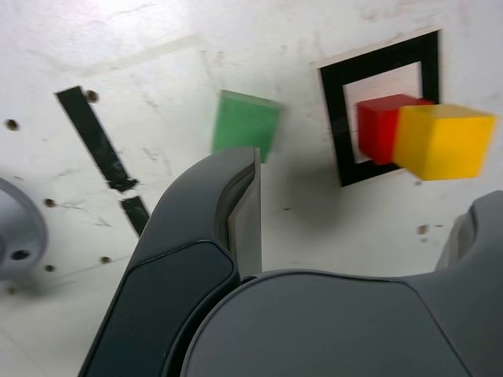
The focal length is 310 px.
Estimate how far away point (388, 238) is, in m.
0.318
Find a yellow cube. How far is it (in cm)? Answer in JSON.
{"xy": [442, 139], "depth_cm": 18.3}
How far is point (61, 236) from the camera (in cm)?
27.4
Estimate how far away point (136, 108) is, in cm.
23.7
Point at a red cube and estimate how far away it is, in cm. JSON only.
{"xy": [378, 113], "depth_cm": 21.9}
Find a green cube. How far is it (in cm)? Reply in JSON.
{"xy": [247, 118], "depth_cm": 21.0}
